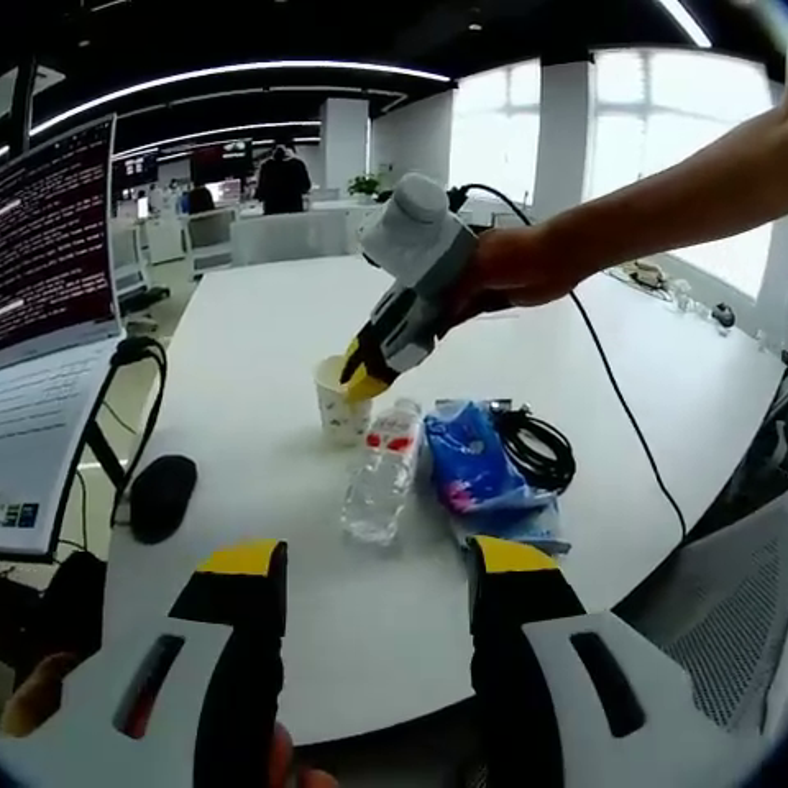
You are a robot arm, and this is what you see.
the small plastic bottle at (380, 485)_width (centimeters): 4.4
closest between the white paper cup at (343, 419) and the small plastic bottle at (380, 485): small plastic bottle
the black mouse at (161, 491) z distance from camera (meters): 0.275
